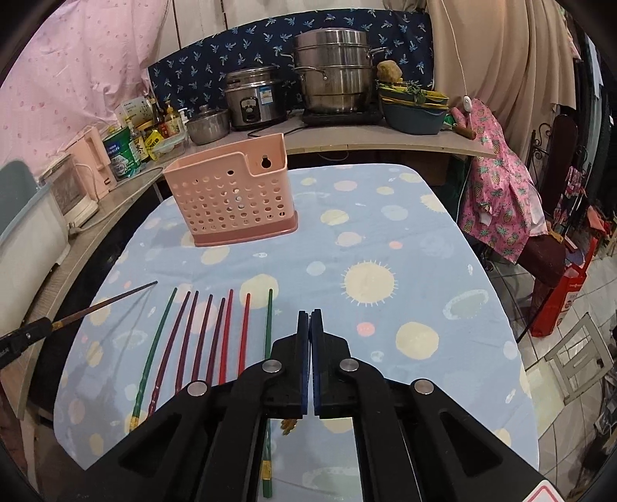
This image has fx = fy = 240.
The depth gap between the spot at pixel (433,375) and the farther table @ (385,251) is 13 centimetres.
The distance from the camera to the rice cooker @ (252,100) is 74 centimetres.
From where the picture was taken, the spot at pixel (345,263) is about 31 centimetres away.
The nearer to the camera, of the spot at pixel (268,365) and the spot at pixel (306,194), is the spot at pixel (268,365).
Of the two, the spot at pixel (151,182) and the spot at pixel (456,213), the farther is the spot at pixel (456,213).
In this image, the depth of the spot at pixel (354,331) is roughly 24 centimetres.
